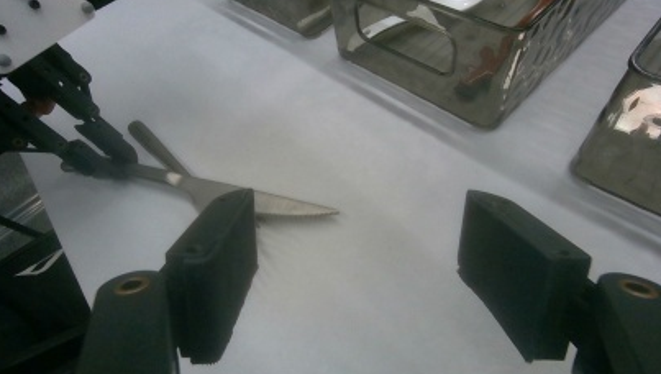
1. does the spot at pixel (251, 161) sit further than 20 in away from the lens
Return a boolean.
false
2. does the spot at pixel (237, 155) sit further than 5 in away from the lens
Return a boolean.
true
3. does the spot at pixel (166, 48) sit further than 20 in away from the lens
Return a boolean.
false
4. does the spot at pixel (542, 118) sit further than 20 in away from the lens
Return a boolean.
false
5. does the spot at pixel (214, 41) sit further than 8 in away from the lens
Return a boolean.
true
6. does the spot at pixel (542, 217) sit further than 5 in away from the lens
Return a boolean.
true
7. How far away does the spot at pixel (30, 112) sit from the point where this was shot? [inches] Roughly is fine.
9 in
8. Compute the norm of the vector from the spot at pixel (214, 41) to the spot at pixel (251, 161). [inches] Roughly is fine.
7 in
